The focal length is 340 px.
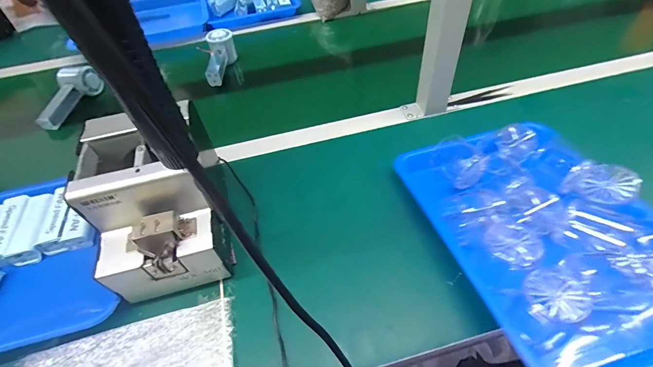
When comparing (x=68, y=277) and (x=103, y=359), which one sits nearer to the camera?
(x=103, y=359)

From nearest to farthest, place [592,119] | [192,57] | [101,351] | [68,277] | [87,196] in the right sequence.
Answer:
1. [87,196]
2. [101,351]
3. [68,277]
4. [592,119]
5. [192,57]

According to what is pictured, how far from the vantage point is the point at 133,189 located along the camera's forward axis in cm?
34.2

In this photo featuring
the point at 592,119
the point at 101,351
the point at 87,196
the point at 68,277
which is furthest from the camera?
the point at 592,119

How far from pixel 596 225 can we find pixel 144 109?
1.484 ft

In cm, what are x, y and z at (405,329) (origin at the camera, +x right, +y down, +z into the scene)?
(9.4, 17.5, 40.4)

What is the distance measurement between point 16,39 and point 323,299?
0.996 meters

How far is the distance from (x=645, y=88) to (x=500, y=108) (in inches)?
9.79

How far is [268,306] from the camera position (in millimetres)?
389

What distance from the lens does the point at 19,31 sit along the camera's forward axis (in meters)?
0.934

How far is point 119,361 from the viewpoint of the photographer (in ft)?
1.192

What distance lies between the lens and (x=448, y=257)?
407 millimetres

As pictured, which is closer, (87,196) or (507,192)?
(87,196)

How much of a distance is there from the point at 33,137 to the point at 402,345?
2.579 feet

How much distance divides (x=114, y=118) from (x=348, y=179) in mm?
306

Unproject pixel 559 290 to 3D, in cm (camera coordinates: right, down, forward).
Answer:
(21.5, 9.8, 31.1)

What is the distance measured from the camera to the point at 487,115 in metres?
0.584

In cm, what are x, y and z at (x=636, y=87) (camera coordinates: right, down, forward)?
(53.7, -16.6, 58.4)

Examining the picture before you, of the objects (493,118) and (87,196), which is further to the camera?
(493,118)

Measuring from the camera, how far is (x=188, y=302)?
1.312 feet

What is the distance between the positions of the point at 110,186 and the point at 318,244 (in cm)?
25.2

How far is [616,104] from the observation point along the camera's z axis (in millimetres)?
564

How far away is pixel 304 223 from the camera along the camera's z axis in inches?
18.64
